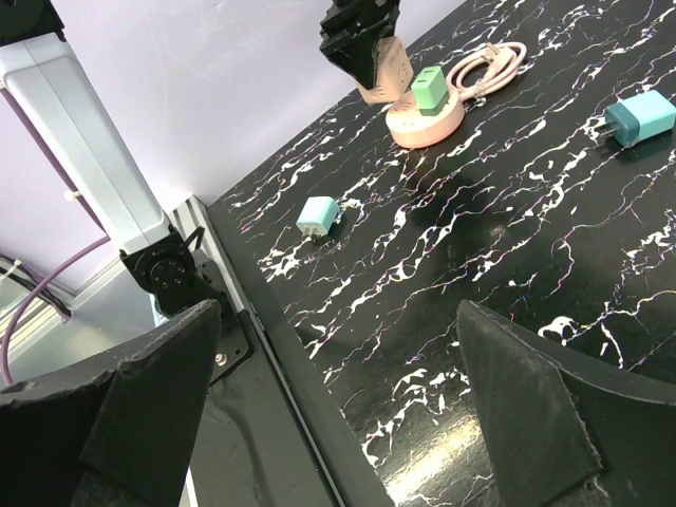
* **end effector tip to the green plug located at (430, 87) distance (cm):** 43.0
